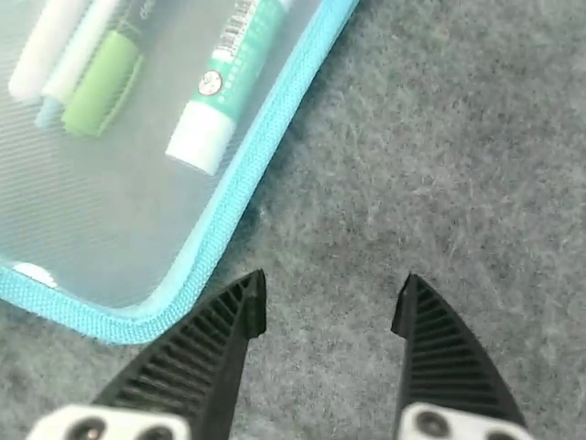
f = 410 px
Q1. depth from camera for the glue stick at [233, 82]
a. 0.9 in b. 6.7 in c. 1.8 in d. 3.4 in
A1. b.

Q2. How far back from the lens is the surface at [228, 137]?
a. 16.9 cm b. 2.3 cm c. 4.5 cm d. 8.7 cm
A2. a.

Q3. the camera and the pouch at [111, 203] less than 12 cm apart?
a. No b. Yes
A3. a.

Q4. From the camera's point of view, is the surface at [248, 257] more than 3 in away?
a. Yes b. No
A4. a.

